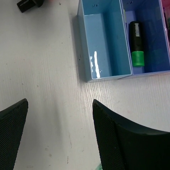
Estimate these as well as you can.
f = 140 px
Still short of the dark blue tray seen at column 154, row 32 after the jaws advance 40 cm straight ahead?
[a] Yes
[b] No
b
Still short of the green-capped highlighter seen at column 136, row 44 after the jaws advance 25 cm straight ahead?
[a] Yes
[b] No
b
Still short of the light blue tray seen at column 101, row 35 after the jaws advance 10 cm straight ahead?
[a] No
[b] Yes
b
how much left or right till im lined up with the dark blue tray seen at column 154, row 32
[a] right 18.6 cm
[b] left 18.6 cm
a
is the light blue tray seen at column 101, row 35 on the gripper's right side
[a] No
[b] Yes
b
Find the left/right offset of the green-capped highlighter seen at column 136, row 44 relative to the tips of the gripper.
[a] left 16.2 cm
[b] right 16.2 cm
b
